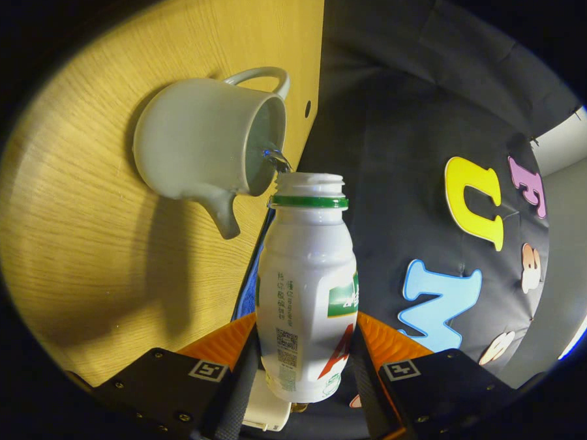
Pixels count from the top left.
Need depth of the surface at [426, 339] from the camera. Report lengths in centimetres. About 39.6 cm from the camera.
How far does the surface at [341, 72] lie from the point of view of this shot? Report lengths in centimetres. It's 48.8 cm away.
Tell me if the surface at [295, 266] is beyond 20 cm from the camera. no
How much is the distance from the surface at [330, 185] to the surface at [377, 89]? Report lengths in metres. I'd say 0.636 m.
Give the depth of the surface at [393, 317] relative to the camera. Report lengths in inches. Approximately 17.0 in.
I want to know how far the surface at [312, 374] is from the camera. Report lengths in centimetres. It's 9.1 cm away.
